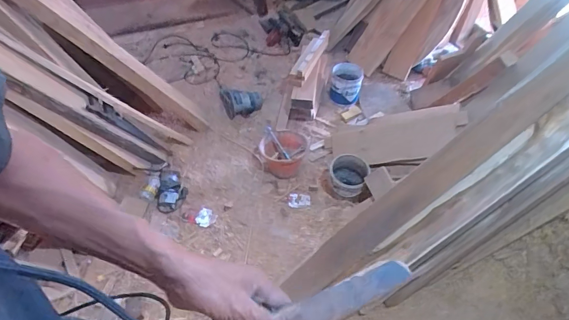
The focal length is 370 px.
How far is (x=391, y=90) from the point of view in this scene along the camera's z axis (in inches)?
86.17

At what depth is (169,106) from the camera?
1964 mm

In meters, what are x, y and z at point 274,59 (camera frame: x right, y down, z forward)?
(-0.066, -0.667, 2.455)

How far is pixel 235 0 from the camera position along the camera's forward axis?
2.61 metres

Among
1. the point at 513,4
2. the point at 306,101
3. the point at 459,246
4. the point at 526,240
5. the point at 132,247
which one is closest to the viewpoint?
the point at 132,247

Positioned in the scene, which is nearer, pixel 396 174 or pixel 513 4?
pixel 396 174

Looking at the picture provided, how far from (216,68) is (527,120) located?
191.2cm

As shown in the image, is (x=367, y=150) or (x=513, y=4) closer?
(x=367, y=150)

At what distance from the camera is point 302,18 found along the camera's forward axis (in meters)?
2.62

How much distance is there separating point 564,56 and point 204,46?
2.07m

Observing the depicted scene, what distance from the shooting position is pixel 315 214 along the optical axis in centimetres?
169.6

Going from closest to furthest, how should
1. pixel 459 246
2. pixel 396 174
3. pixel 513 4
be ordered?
pixel 459 246, pixel 396 174, pixel 513 4

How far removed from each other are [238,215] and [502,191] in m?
1.07

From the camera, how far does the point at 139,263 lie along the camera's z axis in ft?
1.27

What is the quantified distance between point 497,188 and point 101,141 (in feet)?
5.04

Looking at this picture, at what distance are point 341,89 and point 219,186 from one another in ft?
2.85

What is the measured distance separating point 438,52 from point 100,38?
5.865ft

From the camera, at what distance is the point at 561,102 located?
41.74 inches

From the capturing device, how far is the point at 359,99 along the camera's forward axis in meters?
2.17

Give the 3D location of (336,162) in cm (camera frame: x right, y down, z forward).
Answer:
(24.7, 1.4, 178.8)

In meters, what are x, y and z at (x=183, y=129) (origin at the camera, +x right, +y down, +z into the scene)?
(-0.558, -0.168, 2.064)

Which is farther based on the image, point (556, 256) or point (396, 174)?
point (396, 174)

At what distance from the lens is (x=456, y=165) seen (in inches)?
46.95
